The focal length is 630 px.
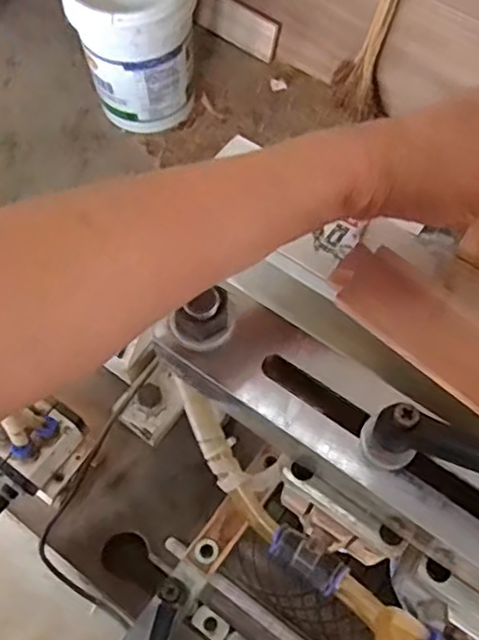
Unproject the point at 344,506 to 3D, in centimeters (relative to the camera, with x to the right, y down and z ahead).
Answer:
(5.9, 10.5, 35.2)

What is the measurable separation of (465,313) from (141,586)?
313mm

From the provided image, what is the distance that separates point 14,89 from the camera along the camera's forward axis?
5.960 ft

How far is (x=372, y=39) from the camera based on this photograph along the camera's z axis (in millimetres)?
1607

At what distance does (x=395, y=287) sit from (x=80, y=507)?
0.308 m

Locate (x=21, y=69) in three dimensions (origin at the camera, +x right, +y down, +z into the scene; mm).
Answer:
(-629, -719, 1850)

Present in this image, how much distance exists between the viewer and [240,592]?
18.30 inches

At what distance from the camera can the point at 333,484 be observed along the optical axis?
35.5cm

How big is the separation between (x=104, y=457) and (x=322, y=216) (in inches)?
12.04

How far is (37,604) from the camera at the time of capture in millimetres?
484

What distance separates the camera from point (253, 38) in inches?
70.44

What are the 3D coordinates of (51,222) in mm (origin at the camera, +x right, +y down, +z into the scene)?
(-71, -37, 240)

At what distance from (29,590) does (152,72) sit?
1.323m

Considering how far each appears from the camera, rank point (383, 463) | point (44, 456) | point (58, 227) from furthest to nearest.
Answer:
point (44, 456) > point (383, 463) > point (58, 227)

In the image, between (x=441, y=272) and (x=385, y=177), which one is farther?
(x=441, y=272)

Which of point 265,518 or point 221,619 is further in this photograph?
point 221,619

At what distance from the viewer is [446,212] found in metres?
0.305

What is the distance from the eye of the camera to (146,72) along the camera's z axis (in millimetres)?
1537

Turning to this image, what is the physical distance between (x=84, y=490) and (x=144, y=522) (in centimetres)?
5.5

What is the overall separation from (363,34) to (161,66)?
0.539 meters

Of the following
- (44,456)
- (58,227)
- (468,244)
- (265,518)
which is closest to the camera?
(58,227)

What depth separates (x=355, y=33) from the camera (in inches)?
66.53

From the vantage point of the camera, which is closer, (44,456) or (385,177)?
(385,177)
